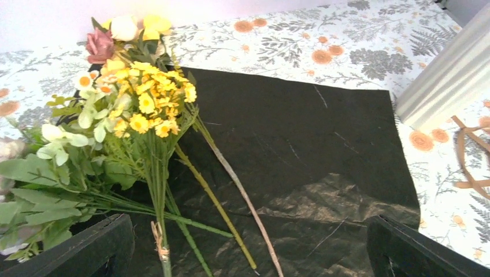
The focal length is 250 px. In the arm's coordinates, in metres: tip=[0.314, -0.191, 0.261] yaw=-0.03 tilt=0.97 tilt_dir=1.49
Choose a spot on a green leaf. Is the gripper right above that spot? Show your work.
Green leaf: pixel (49, 216)
Going straight down, the gripper lands at: (236, 267)
Error right in the picture ≈ -0.198 m
Error up in the picture ≈ 0.043 m
Picture right, in the arm's axes = (cos(yaw), sin(yaw)) = (cos(-0.03), sin(-0.03)) = (1.000, -0.030)
Picture up, in the arm's axes = (-sin(yaw), cos(yaw)) = (0.030, 1.000)
Move = error right * picture right + error up * picture up = -0.198 * (1.000, -0.030) + 0.043 * (0.030, 1.000) = (-0.197, 0.049) m
Target = tip + move = (0.314, -0.191) + (-0.197, 0.049) = (0.117, -0.142) m
Length of the move = sqrt((-0.197)^2 + 0.049^2) = 0.203 m
Lined up (within 0.02 m)? 0.203 >= 0.02, so no
